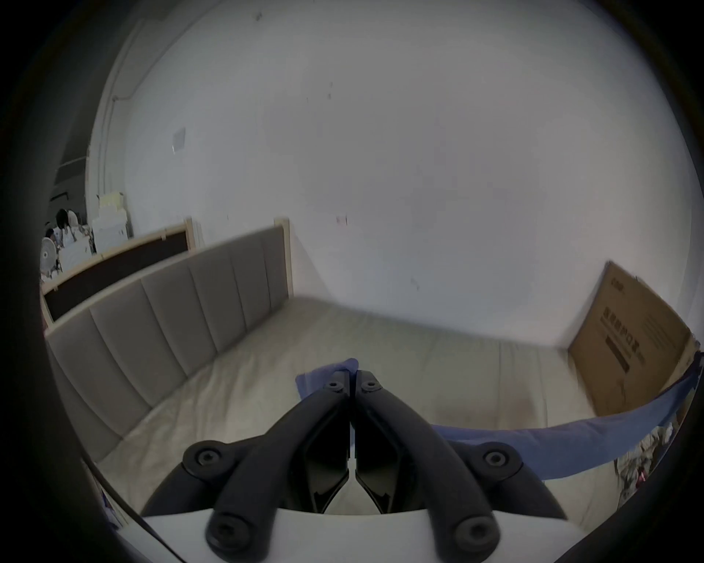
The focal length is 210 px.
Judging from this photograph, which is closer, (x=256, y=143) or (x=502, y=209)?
(x=502, y=209)

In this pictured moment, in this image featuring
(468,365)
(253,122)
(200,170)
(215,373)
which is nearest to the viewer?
(215,373)

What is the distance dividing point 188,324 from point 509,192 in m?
1.127

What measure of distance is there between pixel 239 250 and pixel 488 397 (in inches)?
37.47

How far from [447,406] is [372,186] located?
775 mm

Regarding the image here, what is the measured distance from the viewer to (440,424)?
43.0 centimetres

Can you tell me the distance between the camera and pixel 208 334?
0.557 metres

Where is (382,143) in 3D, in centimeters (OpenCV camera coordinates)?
(10.8, -50.6, 64.3)

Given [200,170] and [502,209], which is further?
[200,170]

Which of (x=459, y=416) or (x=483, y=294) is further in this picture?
(x=483, y=294)

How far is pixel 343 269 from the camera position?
2.969 ft

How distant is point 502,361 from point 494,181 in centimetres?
66.3

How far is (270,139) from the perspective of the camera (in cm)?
76.4

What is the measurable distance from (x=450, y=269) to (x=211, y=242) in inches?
54.44

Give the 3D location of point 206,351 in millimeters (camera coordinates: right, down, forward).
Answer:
(-482, 228, 551)

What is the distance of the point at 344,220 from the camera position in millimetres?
817

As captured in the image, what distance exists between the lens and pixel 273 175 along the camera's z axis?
2.737 feet

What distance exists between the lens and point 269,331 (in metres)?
0.752

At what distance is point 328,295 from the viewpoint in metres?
0.981

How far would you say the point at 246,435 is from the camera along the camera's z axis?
0.364 m

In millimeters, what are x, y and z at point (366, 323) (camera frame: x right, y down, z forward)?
(56, 169, 846)

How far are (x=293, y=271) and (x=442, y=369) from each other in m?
0.784

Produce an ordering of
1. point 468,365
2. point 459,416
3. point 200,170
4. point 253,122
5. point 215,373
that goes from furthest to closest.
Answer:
1. point 200,170
2. point 253,122
3. point 468,365
4. point 215,373
5. point 459,416
